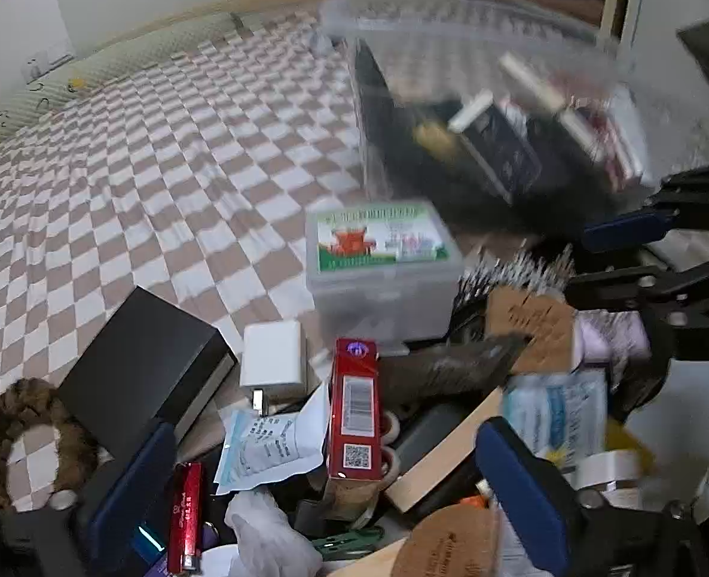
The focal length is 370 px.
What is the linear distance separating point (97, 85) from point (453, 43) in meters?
0.989

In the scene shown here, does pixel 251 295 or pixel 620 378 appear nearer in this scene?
pixel 620 378

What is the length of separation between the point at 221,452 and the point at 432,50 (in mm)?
305

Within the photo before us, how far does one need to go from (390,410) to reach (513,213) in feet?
0.755

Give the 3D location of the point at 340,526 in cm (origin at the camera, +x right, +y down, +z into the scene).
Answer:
(-0.6, 13.8, 18.2)

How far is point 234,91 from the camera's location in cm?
57.8

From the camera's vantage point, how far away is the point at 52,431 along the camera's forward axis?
218 millimetres

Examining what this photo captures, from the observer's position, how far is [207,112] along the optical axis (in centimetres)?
53.0

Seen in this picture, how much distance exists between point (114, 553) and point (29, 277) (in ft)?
1.493

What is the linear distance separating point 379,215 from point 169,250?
8.87 inches

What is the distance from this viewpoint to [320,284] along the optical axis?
21.8 centimetres

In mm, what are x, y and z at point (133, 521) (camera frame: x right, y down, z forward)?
(-54, 57, 65)

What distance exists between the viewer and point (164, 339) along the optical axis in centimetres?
22.9

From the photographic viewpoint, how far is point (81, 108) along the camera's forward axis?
0.637 metres

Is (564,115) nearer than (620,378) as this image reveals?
No

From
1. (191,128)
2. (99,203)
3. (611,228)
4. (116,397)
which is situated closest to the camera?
(611,228)

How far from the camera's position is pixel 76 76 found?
664mm

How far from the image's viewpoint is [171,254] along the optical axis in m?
0.343

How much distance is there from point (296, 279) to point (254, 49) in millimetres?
750

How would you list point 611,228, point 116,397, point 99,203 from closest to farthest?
point 611,228 → point 116,397 → point 99,203

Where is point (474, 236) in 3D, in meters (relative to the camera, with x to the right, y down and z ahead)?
(0.119, -0.052, 0.346)

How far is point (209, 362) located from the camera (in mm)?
236

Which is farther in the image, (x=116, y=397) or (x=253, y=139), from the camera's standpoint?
(x=253, y=139)
